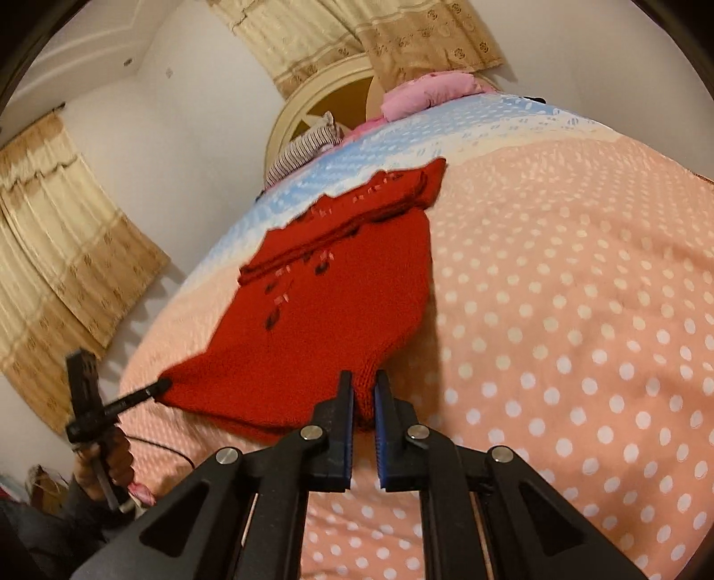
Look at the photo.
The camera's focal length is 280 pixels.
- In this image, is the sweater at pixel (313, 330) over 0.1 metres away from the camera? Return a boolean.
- true
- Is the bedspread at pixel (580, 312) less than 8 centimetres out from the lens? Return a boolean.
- false
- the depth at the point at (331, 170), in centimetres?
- about 91 centimetres
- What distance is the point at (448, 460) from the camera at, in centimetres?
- about 6 centimetres
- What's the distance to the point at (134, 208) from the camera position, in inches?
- about 58 inches
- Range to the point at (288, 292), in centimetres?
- about 36 centimetres
